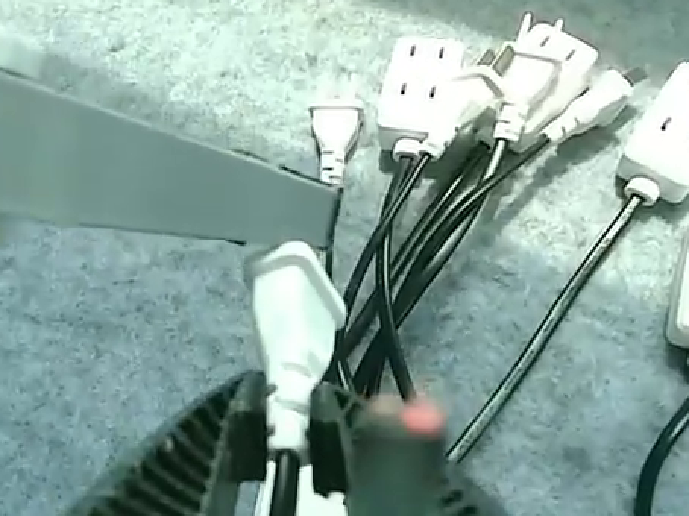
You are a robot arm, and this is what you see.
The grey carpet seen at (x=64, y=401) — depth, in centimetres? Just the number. 26.2
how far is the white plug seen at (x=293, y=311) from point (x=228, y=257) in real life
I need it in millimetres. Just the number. 149
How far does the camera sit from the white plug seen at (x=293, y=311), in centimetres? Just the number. 13.6
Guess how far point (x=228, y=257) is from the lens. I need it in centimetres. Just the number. 28.0
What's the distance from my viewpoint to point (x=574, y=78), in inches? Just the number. 10.8
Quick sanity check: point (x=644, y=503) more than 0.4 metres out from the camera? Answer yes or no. no
